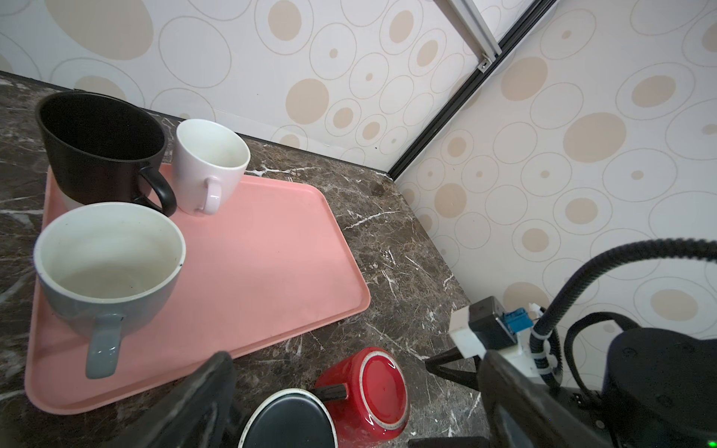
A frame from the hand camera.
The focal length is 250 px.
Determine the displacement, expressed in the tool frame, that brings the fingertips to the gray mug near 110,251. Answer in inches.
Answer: left 8.5 inches / down 1.2 inches / forward 4.9 inches
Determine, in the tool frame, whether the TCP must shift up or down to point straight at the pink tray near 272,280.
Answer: down
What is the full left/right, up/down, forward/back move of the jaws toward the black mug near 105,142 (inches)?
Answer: left 10.6 inches / up 1.6 inches / forward 8.5 inches
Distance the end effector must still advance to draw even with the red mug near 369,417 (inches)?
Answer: about 2.9 inches
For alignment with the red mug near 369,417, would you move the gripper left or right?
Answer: right
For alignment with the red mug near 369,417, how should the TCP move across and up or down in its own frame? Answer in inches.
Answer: right 0.5 inches / down 6.9 inches
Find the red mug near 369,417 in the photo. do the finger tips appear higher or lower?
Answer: higher
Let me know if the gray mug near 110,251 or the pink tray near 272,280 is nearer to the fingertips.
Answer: the gray mug
